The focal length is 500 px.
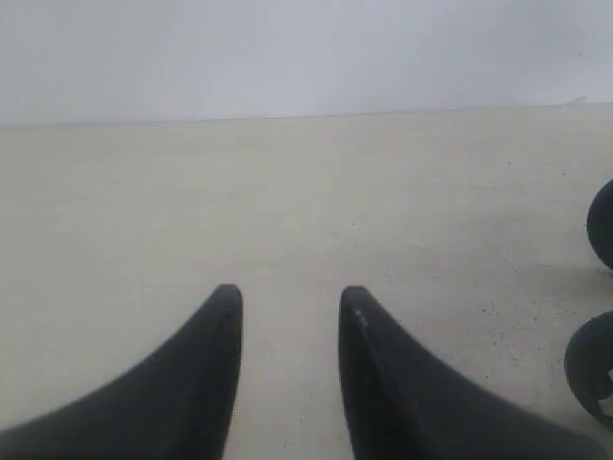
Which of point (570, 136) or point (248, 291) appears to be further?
point (570, 136)

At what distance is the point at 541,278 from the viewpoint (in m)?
0.402

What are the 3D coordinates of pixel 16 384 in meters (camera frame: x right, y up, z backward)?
(-0.192, -0.102, -0.340)

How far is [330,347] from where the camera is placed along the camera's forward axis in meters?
0.354

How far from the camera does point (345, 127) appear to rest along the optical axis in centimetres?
65.4

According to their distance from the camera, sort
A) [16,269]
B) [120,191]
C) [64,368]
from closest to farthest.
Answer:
1. [64,368]
2. [16,269]
3. [120,191]

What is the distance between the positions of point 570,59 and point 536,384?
49.0cm

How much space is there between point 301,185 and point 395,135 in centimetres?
16.5

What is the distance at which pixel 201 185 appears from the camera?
0.546m

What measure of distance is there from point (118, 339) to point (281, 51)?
0.427 m

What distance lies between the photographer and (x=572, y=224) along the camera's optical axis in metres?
0.458

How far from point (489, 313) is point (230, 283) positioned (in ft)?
0.649

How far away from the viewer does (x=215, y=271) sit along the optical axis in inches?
16.77

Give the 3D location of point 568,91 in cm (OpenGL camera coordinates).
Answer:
(34.6, 18.3, -67.4)

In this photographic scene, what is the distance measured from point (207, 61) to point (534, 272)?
46.9 cm

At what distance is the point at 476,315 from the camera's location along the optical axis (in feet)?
1.222

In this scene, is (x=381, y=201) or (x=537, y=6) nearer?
(x=381, y=201)

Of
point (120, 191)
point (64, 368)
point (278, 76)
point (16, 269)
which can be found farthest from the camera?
point (278, 76)

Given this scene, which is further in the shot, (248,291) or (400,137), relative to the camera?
(400,137)

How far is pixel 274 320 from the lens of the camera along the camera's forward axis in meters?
0.376

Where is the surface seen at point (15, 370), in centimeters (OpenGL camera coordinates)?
(-19.9, -9.5, -35.1)

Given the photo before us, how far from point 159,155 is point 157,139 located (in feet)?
0.166

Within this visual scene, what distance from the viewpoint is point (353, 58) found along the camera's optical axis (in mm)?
648
